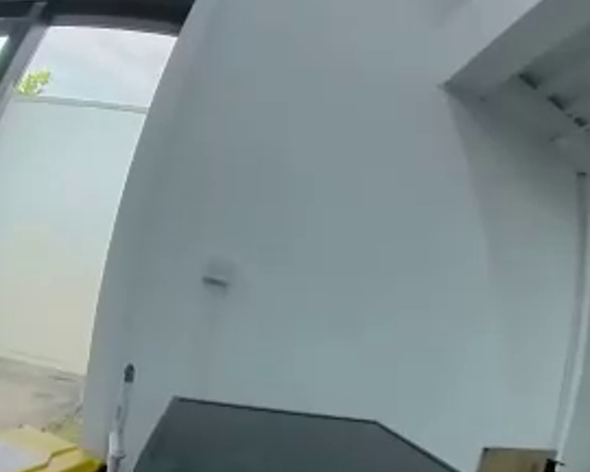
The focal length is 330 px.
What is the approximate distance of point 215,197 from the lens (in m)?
1.169

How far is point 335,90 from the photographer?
1.396 metres

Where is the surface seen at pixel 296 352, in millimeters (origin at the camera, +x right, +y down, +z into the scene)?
(4, 401, 1094)

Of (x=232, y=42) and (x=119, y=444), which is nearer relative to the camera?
(x=119, y=444)

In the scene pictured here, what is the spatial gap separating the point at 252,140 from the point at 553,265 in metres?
1.632

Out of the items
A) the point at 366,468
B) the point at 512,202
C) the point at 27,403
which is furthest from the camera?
the point at 512,202

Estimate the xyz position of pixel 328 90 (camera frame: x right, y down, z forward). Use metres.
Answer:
(0.135, -0.599, 1.388)

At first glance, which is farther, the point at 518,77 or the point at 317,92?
the point at 518,77

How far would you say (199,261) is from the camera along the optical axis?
1102 millimetres

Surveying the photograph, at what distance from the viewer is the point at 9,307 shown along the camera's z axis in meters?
1.153

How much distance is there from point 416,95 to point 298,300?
109.1 cm

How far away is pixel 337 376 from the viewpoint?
3.628ft

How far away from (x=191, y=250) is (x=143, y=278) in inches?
7.33

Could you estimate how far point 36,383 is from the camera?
3.573ft

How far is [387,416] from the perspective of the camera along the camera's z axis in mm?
1116

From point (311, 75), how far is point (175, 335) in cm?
114.2

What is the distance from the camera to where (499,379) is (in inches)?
50.96

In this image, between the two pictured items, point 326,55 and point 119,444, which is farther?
point 326,55

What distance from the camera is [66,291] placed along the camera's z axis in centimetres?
122.1

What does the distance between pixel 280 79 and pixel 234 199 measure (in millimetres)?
547

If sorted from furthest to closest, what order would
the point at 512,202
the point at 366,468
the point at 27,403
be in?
1. the point at 512,202
2. the point at 27,403
3. the point at 366,468

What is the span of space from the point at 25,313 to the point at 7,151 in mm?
783

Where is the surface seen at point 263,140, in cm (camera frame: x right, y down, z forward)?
(-11.4, -35.3, 126.4)
